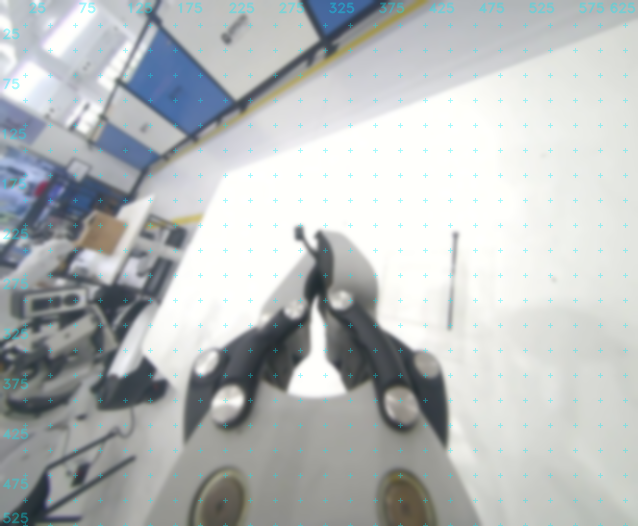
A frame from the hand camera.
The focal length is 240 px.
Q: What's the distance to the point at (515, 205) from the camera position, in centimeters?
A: It's 24.1 centimetres away.
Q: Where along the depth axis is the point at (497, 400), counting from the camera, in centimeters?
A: The point at (497, 400) sits about 19.2 centimetres away.
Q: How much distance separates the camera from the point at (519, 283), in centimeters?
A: I'd estimate 21.5 centimetres.
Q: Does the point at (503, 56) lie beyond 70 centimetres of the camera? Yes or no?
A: Yes.
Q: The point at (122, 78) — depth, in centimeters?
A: 272.3 centimetres or so.
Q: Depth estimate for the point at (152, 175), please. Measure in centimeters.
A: It's about 406.4 centimetres away.
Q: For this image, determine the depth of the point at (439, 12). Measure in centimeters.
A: Approximately 141.8 centimetres.
